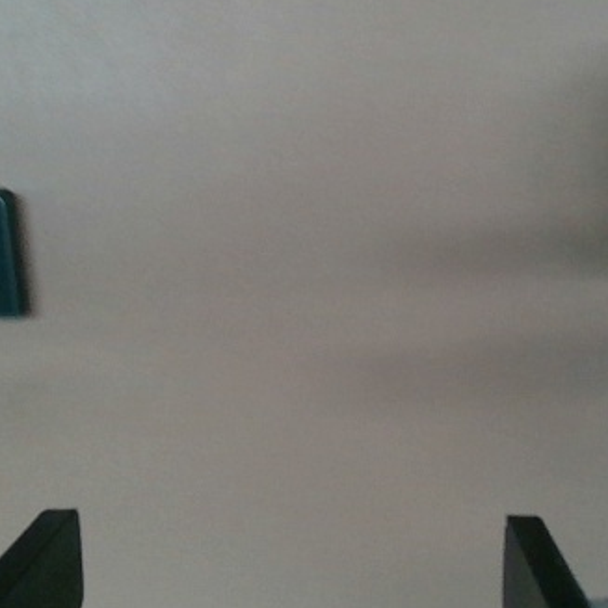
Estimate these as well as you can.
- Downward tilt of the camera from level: 74 deg
